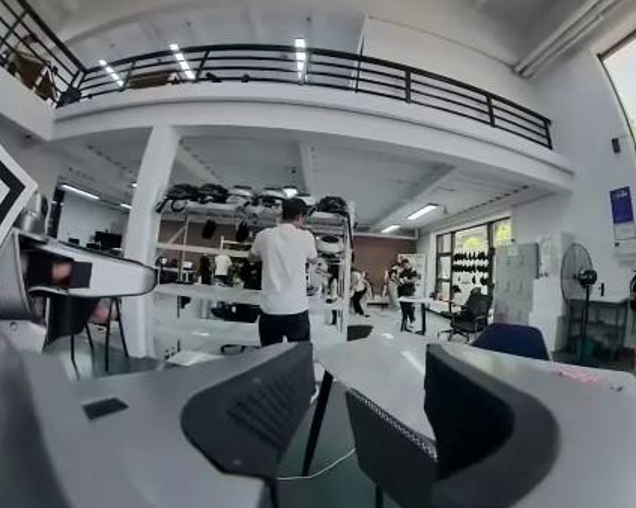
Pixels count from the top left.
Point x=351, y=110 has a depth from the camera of 205.2 cm.
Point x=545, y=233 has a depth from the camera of 259.3 cm.
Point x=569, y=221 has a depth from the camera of 210.8 cm.
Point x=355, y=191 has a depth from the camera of 441.7 cm.
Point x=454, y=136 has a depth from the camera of 205.1 cm.
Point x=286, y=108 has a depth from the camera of 208.3 cm.
